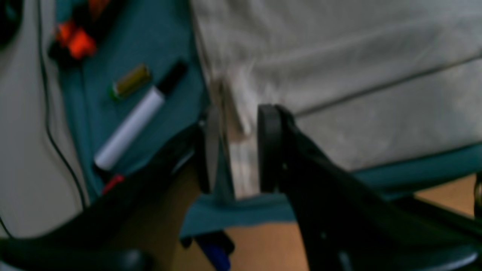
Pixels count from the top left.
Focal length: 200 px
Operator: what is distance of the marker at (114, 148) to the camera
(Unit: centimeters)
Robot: ~21.6 centimeters
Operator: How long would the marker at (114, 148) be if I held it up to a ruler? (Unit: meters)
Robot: ~0.144 meters
